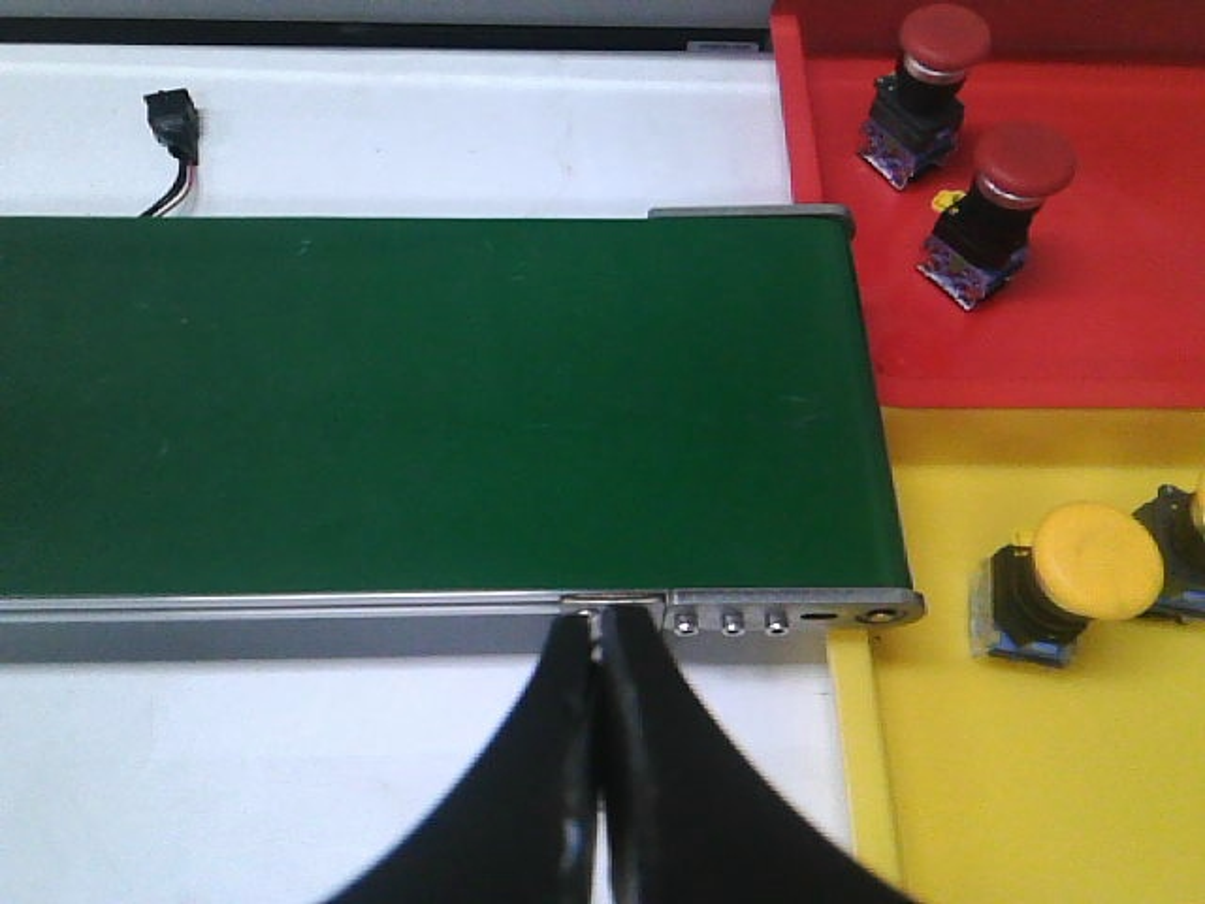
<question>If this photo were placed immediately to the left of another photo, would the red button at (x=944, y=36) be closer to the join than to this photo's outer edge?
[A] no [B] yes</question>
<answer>B</answer>
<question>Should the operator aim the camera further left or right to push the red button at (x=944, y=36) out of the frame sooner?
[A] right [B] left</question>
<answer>B</answer>
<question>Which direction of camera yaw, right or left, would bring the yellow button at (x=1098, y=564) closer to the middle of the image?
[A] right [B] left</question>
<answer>A</answer>
